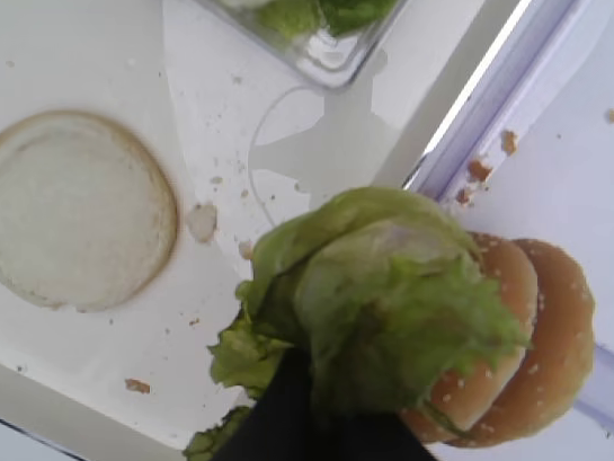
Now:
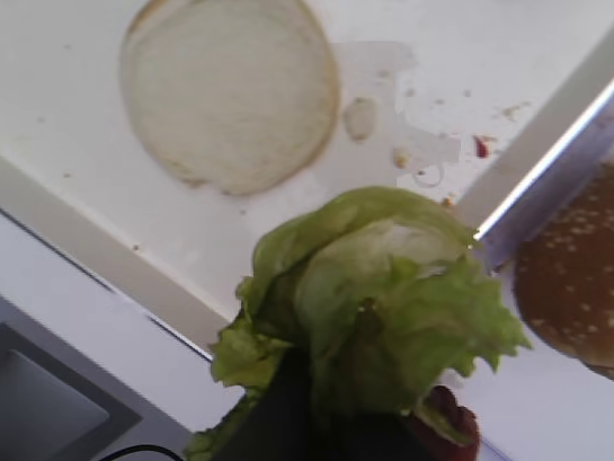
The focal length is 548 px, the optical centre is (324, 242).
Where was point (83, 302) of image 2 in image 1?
out of view
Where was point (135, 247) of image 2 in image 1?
[19, 368]
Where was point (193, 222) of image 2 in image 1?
[69, 338]
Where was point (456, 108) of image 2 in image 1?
[289, 201]
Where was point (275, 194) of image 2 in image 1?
[140, 302]
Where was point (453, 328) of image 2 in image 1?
moved
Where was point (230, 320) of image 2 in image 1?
[125, 423]
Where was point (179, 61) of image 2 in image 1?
[16, 201]
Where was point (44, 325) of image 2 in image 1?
out of view
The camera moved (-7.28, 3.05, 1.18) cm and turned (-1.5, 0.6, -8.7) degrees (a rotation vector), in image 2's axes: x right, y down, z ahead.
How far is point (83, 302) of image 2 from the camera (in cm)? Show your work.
Same point in image 1: out of view, so can't triangulate
Depth by eye ≈ 28.8 cm
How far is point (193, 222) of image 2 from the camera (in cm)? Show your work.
Same point in image 1: (69, 338)
Lens distortion: small
With the camera's turn undone = (69, 338) rotated by (1.5, -0.6, 8.7) degrees = (52, 284)
Disparity in x = 52 - 193 = -141 px
Pixels from centre = 52 - 324 = -272 px
Depth = (focal length × move right - pixels from centre × move ahead) / disparity = (548 × (-7.28) - (-272) × 1.18) / (-141) = (-3989.44 - (-320.96)) / (-141) = -3668.48 / (-141) = 26.0 cm
